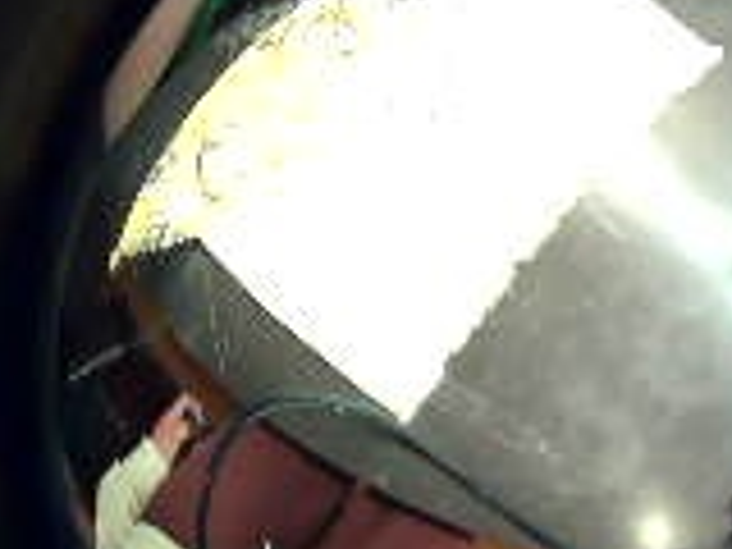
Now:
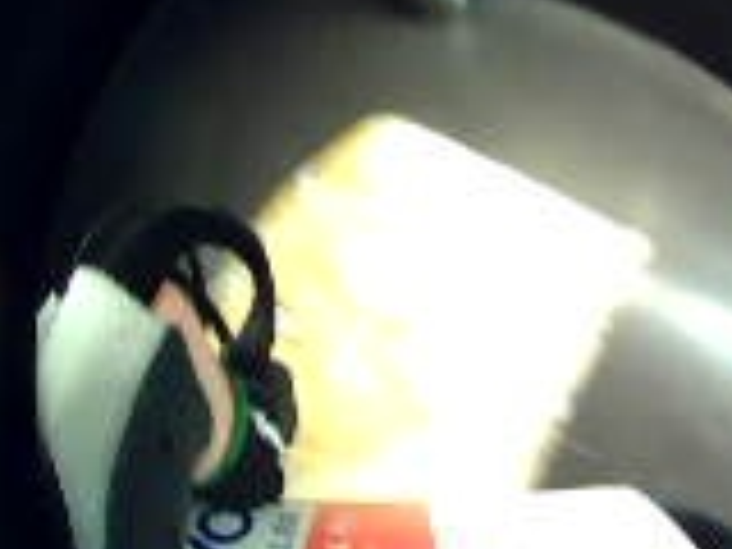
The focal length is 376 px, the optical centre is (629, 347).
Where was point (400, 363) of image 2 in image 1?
[452, 81]
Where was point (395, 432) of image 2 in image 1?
[417, 144]
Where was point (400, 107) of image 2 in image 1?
out of view
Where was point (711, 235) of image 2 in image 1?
out of view
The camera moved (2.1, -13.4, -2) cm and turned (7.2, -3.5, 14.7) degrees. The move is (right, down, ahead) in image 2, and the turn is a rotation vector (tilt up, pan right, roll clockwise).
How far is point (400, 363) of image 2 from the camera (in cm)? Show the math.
In image 1: (452, 81)
Lens distortion: too large to triangulate
Estimated depth ≈ 24.4 cm
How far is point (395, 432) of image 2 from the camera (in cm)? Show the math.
In image 1: (417, 144)
Lens distortion: too large to triangulate
Estimated depth ≈ 24.3 cm
